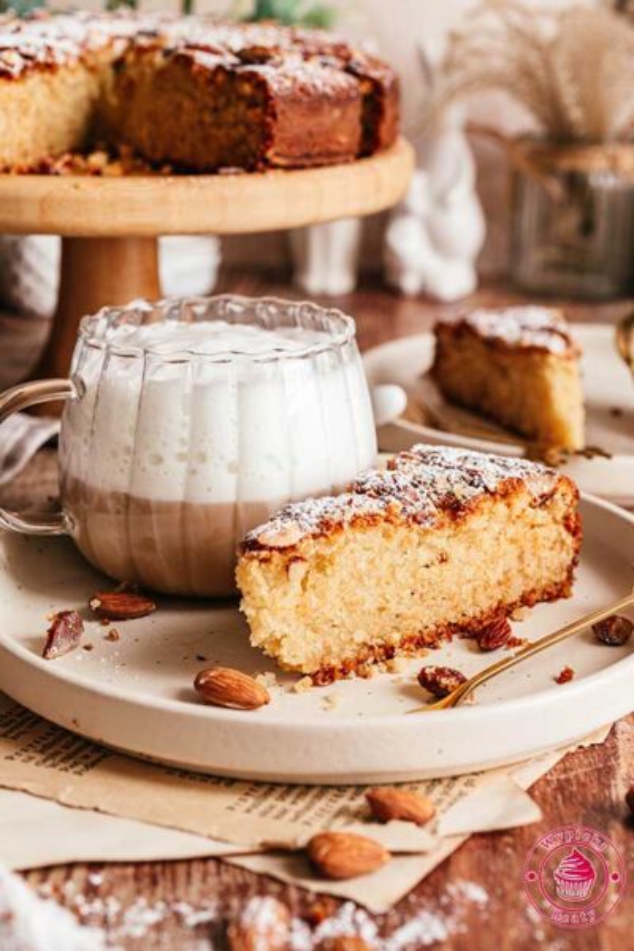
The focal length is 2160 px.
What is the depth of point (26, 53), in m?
0.902
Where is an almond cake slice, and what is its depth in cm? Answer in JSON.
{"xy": [408, 560], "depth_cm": 65.9}
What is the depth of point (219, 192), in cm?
81.8
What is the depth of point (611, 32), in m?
1.174
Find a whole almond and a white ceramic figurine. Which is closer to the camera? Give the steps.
Whole almond: at (346, 855), depth ≈ 57.1 cm
White ceramic figurine: at (438, 216), depth ≈ 125.2 cm
Compare the depths: 57.1 < 125.2
Closer to the camera: whole almond
